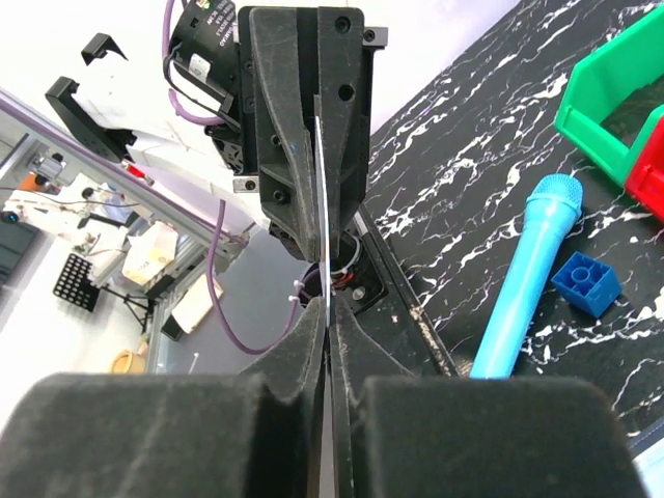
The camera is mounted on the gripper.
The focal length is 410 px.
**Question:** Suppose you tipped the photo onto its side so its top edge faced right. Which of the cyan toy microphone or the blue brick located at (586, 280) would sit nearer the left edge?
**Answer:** the blue brick

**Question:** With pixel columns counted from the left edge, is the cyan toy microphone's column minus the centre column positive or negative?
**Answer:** positive

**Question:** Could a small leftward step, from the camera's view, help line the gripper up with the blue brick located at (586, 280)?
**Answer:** no

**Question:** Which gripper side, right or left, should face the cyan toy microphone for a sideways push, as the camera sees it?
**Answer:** right

